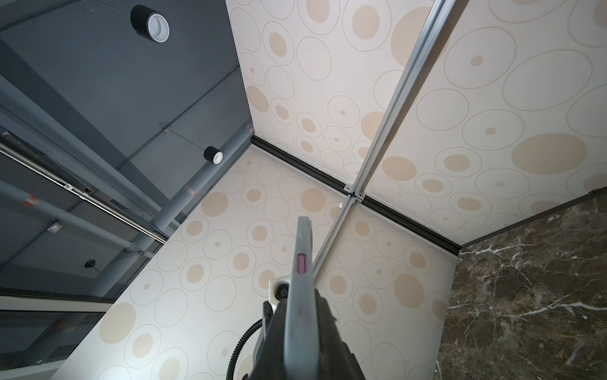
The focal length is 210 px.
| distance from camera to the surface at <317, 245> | 80.7 cm. |
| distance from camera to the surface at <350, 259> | 78.9 cm. |
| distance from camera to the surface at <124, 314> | 67.8 cm. |
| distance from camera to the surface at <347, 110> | 63.0 cm. |
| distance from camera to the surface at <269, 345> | 6.7 cm. |
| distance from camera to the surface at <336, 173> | 88.7 cm. |
